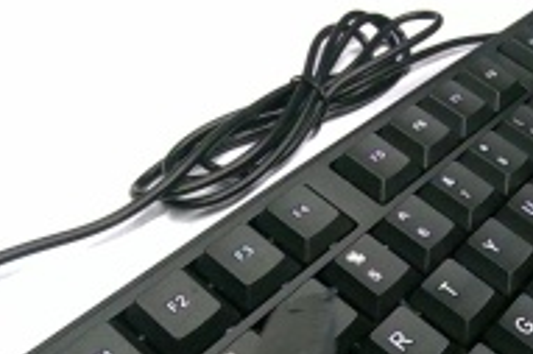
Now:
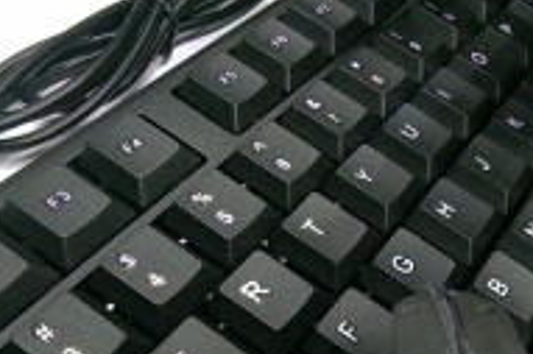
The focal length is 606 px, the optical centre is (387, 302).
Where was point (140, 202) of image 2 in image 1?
[305, 258]
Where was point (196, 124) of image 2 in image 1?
[350, 194]
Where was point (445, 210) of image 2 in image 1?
out of view
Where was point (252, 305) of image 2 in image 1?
[397, 352]
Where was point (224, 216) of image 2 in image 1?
[374, 274]
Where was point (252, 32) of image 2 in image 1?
[397, 116]
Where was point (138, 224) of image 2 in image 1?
[303, 276]
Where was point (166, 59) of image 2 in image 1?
[314, 136]
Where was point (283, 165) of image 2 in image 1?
[423, 233]
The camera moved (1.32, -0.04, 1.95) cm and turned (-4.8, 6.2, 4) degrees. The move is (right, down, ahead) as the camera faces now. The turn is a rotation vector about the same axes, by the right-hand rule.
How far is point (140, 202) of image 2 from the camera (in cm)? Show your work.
Same point in image 1: (305, 258)
Lens distortion: small
Without the rotation = (305, 258) rotated by (4.8, -6.2, -4) degrees = (231, 213)
Parallax in x = 231 - 140 = 91 px
Pixels from centre = 231 - 387 = -156 px
Depth = (focal length × move right - pixels from centre × move ahead) / parallax = (606 × 1.32 - (-156) × 1.95) / 91 = (799.92 - (-304.2)) / 91 = 1104.12 / 91 = 12.1 cm
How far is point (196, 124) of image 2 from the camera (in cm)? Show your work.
Same point in image 1: (350, 194)
Lens distortion: small
Without the rotation = (350, 194) rotated by (4.8, -6.2, -4) degrees = (273, 144)
Parallax in x = 273 - 196 = 77 px
Pixels from centre = 273 - 387 = -114 px
Depth = (focal length × move right - pixels from centre × move ahead) / parallax = (606 × 1.32 - (-114) × 1.95) / 77 = (799.92 - (-222.3)) / 77 = 1022.22 / 77 = 13.3 cm
